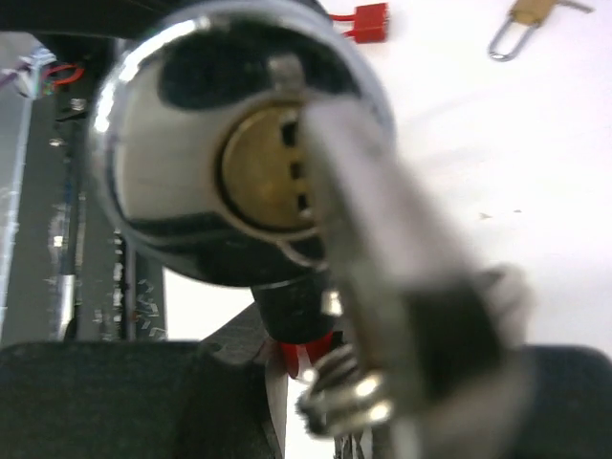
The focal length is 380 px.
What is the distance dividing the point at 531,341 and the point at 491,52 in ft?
0.82

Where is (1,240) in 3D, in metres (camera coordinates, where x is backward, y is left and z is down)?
(-0.375, 0.312, 0.007)

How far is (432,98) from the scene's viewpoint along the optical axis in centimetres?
32.8

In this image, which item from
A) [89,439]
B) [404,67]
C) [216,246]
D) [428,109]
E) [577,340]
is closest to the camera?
[89,439]

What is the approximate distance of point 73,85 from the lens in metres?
0.43

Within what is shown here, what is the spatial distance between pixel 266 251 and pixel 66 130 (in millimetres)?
452

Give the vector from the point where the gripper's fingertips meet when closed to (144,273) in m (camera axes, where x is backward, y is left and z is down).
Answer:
(-0.198, 0.152, 0.019)

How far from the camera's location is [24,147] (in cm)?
41.9

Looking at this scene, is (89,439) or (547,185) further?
(547,185)

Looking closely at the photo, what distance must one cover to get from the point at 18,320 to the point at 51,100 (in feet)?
0.85

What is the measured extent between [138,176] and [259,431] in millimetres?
49

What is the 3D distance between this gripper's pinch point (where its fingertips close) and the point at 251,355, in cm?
8.0

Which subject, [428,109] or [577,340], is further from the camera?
[428,109]

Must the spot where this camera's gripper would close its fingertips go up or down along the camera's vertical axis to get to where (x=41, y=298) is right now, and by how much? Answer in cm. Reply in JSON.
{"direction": "down", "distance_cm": 4.1}

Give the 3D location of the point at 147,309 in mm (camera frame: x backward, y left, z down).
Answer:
(-334, 145, 68)

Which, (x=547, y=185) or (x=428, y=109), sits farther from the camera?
(x=428, y=109)

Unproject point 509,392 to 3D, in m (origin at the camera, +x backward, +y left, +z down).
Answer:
(-0.032, -0.017, 0.014)

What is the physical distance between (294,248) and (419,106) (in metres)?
0.31

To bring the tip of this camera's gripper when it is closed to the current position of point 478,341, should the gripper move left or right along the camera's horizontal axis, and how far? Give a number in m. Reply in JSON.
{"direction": "right", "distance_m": 0.016}

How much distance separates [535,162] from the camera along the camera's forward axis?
11.35 inches

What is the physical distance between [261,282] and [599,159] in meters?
0.32

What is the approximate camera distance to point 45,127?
1.384 ft

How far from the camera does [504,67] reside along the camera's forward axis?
324mm

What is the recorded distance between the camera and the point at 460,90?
0.33m

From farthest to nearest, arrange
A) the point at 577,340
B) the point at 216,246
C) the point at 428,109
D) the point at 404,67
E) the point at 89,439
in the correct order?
the point at 404,67 → the point at 428,109 → the point at 577,340 → the point at 216,246 → the point at 89,439

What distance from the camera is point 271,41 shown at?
0.176 feet

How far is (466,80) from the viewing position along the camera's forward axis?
328 mm
